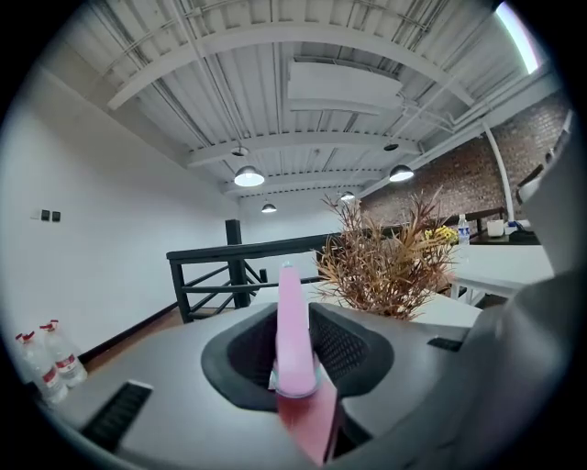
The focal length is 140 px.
dist point (331, 153) to point (354, 147)? Use a full sentence. -> Taking depth into account, point (331, 153) and point (354, 147) are 2.6 ft apart.
Between point (354, 147) and point (331, 153), what's closest to the camera? Use a full sentence. -> In the comparison between point (354, 147) and point (331, 153), the closer to the camera is point (354, 147).
How far back from the lens is point (254, 144)? Tell me briefly. -> The camera depth at point (254, 144) is 7.4 ft.
Measure how much further back point (256, 216) is relative to point (201, 147). Use a full sentence. -> How much farther point (256, 216) is than point (201, 147) from the camera: 9.3 ft.
